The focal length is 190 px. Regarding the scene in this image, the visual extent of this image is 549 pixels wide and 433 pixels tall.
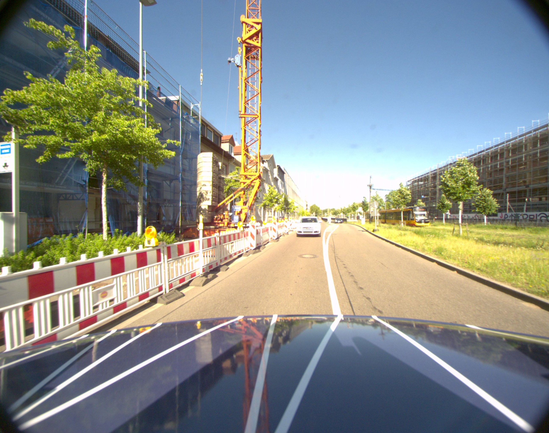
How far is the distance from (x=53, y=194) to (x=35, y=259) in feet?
9.34

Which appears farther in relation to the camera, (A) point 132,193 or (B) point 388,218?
(B) point 388,218

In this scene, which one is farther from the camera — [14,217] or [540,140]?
[540,140]

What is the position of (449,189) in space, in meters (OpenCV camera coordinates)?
(12.31, -2.03, 13.62)

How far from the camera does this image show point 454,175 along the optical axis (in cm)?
1405

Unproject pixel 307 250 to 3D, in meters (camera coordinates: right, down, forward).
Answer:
(1.68, 1.66, 10.02)

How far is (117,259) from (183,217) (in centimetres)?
751

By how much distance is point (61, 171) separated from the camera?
7.93m

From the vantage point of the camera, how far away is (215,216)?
1276cm

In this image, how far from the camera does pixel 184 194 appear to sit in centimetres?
1531

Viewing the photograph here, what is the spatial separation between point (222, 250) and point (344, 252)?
5.89 meters

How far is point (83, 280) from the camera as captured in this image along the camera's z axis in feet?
8.20

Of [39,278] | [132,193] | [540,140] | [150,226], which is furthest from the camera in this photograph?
[540,140]

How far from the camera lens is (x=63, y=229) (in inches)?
314

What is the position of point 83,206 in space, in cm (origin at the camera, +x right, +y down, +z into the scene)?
(-864, -56, 869)

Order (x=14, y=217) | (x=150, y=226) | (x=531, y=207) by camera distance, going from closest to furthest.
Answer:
(x=14, y=217) → (x=150, y=226) → (x=531, y=207)

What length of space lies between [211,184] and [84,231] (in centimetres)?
560

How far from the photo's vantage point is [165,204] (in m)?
11.3

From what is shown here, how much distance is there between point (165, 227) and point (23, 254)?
28.2 ft

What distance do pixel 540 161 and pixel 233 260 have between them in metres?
78.5

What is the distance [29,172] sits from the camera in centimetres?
625

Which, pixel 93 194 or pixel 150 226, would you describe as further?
pixel 150 226

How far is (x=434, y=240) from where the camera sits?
37.6 feet
